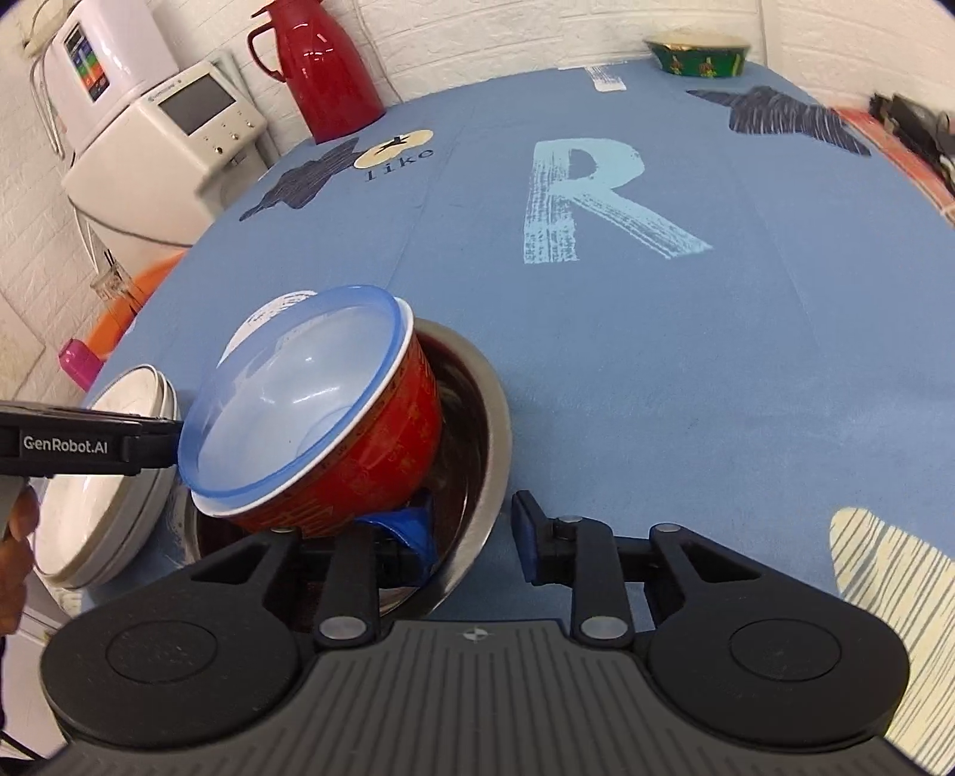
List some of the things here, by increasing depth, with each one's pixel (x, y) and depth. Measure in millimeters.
white plate: [138, 532]; 191 mm
green bowl: [680, 53]; 422 mm
white electronic device: [183, 151]; 559 mm
red pitcher: [332, 89]; 585 mm
orange plastic container: [104, 338]; 712 mm

